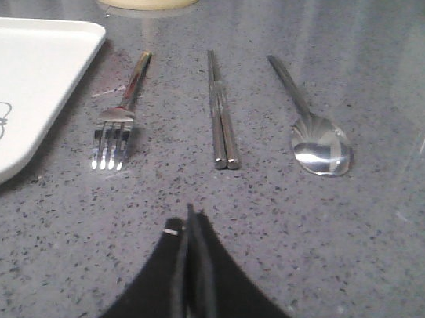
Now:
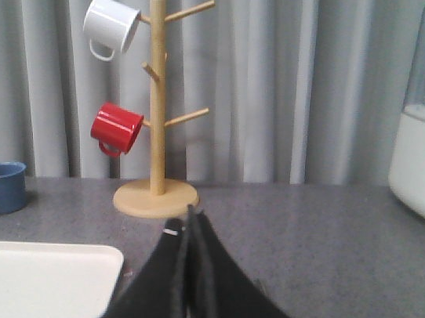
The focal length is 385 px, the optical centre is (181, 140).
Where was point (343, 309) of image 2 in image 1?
[373, 79]
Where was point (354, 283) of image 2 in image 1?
[386, 59]
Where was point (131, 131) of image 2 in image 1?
out of view
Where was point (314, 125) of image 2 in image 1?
out of view
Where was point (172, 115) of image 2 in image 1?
out of view
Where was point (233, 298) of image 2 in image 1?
on the gripper
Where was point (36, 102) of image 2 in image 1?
out of view
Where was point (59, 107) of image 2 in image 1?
out of view
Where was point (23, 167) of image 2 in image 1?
out of view
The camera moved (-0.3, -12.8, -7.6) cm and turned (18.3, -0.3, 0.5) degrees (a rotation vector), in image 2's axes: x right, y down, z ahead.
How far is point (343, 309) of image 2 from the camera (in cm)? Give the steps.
Same point in image 1: (373, 79)
Lens distortion: small
Corrected for the turn = (373, 79) rotated by (-18.3, 0.3, -0.5) degrees = (376, 201)
Disparity in y = 201 − 309 = -108 px
Pixels from centre = 201 − 140 = 61 px
Depth = (focal length × move down − pixels from centre × move ahead) ÷ disparity = (385 × (-12.8) − 61 × (-7.6)) ÷ (-108) = (-4928 − (-463.6)) ÷ (-108) = -4464.4 ÷ (-108) = 41.3 cm
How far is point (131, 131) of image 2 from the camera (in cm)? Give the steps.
Same point in image 1: out of view, so can't triangulate
Depth ≈ 62.9 cm
